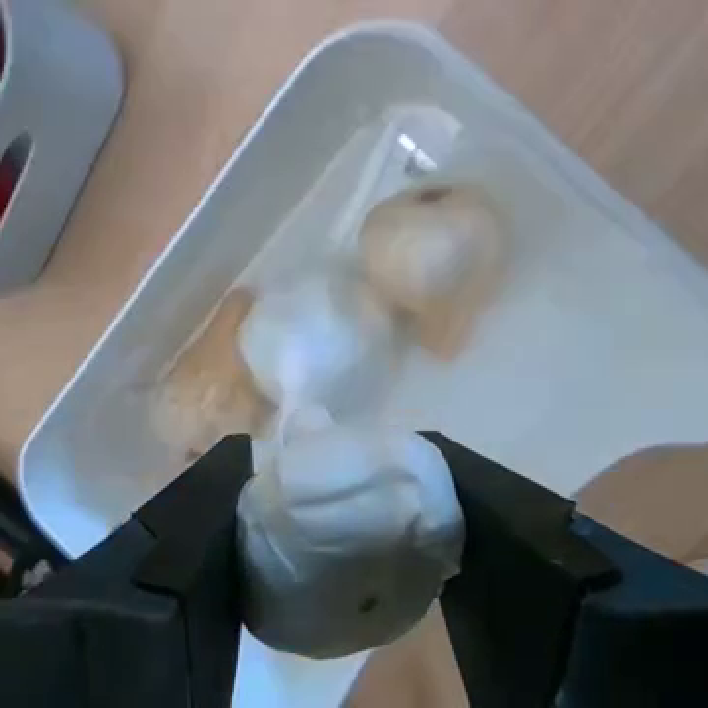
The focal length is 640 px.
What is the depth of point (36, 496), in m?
0.223
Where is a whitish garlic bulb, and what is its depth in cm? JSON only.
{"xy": [349, 512], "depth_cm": 7.8}
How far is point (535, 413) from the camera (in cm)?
23.9
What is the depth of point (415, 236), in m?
0.204
